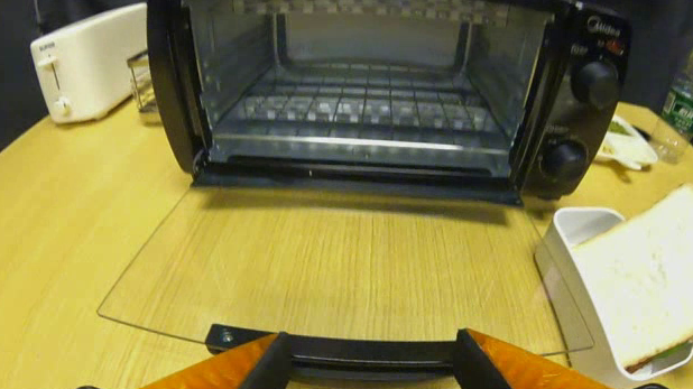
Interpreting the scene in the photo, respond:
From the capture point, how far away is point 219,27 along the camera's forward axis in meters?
0.236

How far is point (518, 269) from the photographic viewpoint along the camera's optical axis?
0.220 m

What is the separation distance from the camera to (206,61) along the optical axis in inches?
9.15

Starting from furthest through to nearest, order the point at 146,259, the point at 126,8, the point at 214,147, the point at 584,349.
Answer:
the point at 126,8, the point at 214,147, the point at 146,259, the point at 584,349

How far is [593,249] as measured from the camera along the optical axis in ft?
0.581

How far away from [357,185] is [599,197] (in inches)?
9.10

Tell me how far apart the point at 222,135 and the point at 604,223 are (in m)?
0.303

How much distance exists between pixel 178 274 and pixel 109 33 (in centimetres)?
40.8

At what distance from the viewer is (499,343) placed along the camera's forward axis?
122 millimetres

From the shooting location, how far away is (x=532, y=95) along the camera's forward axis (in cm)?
21.6

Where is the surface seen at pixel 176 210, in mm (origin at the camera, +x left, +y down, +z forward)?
(139, 15, 270)

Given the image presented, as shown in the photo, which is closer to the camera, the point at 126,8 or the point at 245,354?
the point at 245,354

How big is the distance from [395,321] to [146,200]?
232 millimetres

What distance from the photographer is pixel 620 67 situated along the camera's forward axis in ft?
0.562

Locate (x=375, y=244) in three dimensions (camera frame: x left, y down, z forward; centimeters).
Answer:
(-1.9, 3.9, 24.2)

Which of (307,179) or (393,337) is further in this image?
(307,179)

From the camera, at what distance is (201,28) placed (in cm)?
21.2

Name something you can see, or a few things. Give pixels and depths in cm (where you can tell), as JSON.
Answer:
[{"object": "oven", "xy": [382, 82]}, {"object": "door handle", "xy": [336, 352], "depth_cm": 14.7}, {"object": "table", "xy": [0, 270]}, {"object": "water bottle", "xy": [687, 98]}, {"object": "small white tray", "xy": [565, 228]}, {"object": "toaster", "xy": [84, 63]}]
